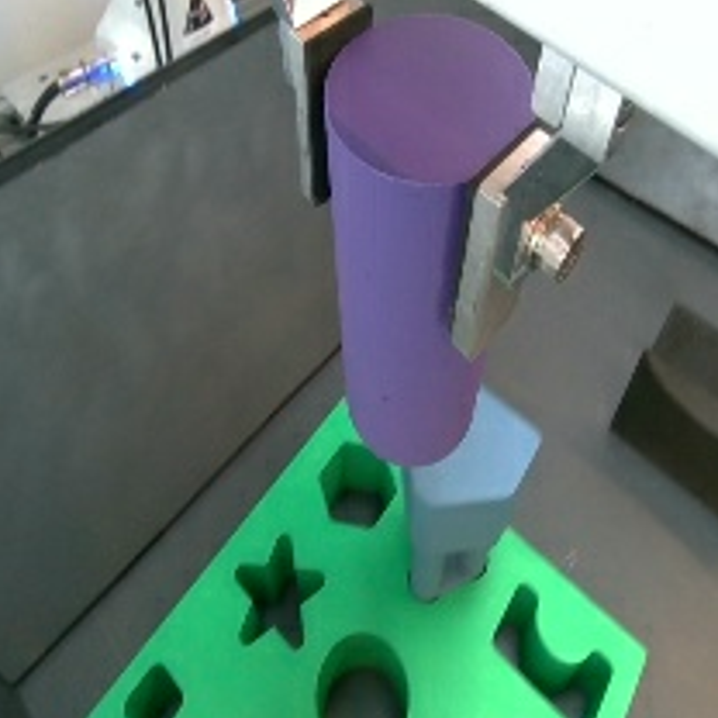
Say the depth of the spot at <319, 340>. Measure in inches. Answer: 18.8 inches
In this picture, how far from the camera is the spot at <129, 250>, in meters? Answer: 0.392 meters
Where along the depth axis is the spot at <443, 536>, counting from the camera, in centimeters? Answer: 26.8 centimeters
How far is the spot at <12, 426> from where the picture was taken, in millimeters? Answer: 353 millimeters
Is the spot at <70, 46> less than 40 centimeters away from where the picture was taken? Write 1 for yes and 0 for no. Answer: 0
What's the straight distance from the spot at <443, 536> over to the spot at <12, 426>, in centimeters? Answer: 28.4 centimeters
